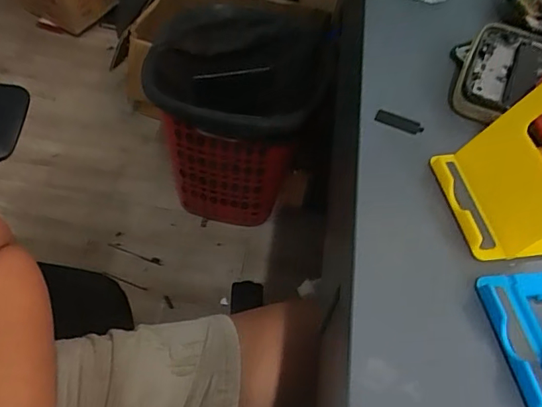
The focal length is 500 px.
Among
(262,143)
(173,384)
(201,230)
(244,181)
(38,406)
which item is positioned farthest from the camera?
(201,230)

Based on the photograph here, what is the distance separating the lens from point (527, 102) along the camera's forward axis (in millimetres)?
264

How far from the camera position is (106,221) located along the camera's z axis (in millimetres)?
1115

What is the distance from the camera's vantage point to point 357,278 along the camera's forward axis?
24.5 centimetres

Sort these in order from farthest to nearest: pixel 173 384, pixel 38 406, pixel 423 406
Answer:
pixel 173 384 → pixel 38 406 → pixel 423 406

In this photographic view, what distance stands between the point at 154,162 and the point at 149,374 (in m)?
0.826

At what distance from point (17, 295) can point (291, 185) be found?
915mm

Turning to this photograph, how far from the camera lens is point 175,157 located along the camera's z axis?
0.983m

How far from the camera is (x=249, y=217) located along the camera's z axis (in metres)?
1.096

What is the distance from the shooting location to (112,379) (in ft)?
1.369

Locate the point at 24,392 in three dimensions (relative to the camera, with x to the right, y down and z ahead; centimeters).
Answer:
(-12.8, 9.8, 24.1)

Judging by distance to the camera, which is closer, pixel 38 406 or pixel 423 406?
pixel 423 406

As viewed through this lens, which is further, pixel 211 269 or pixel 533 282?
pixel 211 269

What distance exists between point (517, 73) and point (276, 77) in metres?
0.729

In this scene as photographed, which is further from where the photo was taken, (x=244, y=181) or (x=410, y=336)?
(x=244, y=181)

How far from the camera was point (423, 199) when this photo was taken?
0.908 ft

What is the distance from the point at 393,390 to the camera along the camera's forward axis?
21.2 cm

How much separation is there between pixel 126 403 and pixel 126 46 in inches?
39.32

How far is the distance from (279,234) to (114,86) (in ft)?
2.173

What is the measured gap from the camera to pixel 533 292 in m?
0.247

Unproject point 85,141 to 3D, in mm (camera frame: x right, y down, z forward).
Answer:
(-478, -160, 1253)

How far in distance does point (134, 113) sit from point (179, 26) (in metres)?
0.418

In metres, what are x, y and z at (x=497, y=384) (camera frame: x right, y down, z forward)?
(0.098, 0.079, 0.221)
